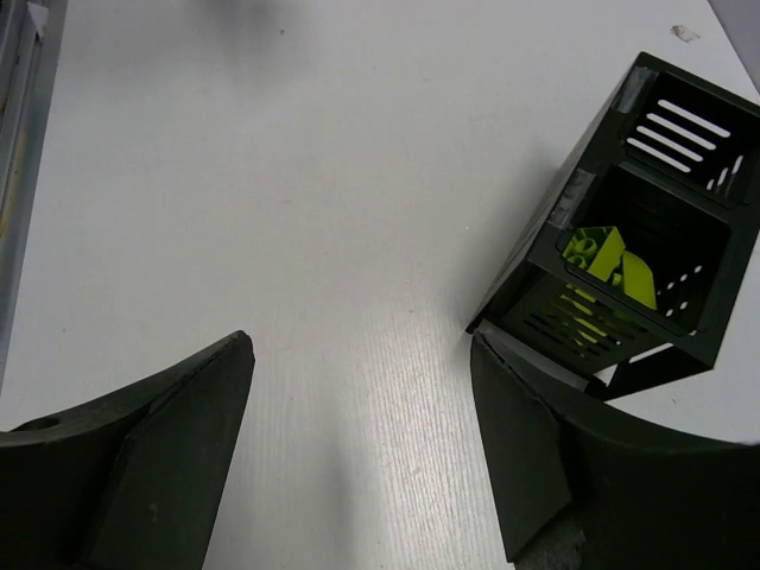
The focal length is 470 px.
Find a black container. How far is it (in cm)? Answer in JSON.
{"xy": [663, 169], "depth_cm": 26.9}
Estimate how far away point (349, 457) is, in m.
0.320
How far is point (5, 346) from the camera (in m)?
0.330
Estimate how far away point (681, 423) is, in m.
0.347
